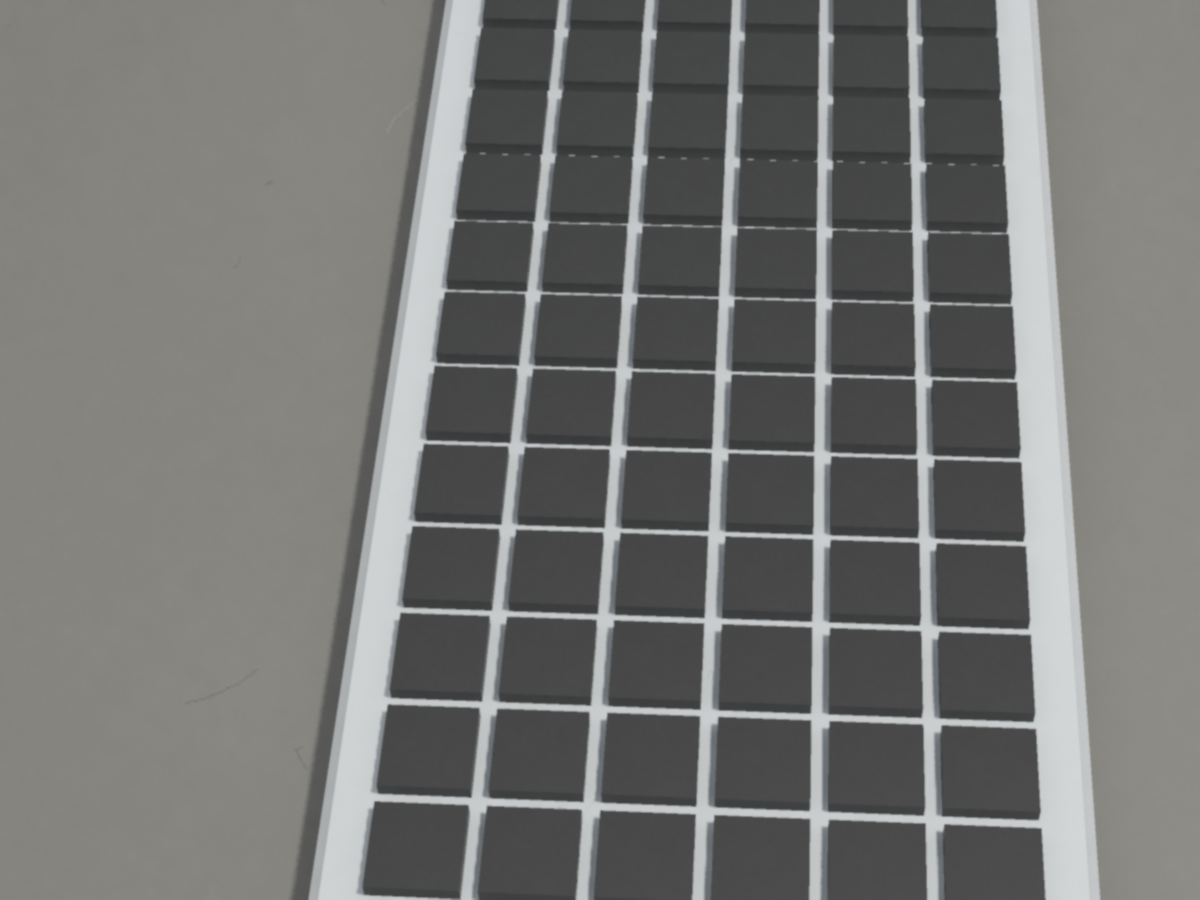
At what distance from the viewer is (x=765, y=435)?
0.445m

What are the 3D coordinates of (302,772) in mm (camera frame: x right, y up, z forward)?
(-53, -57, 423)

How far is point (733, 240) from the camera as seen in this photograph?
0.479 m

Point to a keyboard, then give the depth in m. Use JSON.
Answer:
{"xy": [721, 471], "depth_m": 0.444}

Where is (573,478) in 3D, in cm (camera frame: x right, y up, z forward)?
(-0.5, -0.5, 44.0)

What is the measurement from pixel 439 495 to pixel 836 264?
9.4 centimetres

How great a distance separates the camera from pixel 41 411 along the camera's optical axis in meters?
0.476

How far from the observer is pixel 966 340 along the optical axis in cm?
45.7

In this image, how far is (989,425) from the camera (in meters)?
0.444

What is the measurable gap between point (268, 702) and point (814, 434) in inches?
4.41

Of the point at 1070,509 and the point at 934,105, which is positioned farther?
the point at 934,105

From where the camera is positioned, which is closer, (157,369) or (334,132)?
(157,369)

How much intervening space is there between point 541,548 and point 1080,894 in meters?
0.113

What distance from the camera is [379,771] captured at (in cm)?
40.3

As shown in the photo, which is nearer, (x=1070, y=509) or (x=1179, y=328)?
(x=1070, y=509)

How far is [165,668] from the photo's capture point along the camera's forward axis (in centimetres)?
43.8

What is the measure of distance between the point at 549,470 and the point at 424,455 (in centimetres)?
2.4

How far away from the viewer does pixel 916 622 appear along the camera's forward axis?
42.0cm
